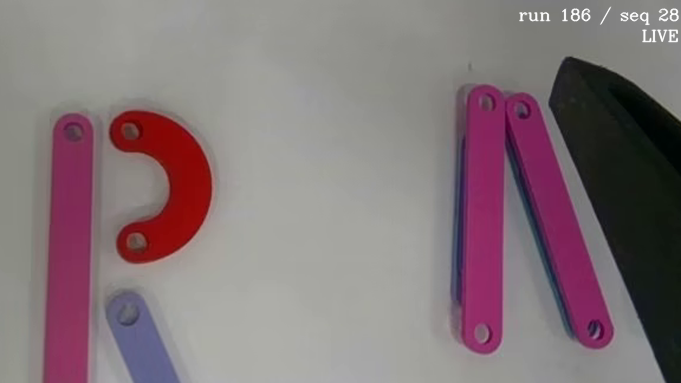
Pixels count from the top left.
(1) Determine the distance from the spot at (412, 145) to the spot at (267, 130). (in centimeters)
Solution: approx. 7.5 cm
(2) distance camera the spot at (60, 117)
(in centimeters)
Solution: approx. 32.3 cm
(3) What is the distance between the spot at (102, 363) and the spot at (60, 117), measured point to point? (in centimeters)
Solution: approx. 10.9 cm
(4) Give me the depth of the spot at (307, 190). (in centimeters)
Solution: approx. 36.9 cm
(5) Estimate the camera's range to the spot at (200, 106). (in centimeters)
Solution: approx. 35.5 cm
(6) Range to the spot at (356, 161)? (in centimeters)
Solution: approx. 38.0 cm
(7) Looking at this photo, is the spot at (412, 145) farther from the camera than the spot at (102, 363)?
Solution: yep
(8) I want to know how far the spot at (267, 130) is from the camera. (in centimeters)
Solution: approx. 36.6 cm
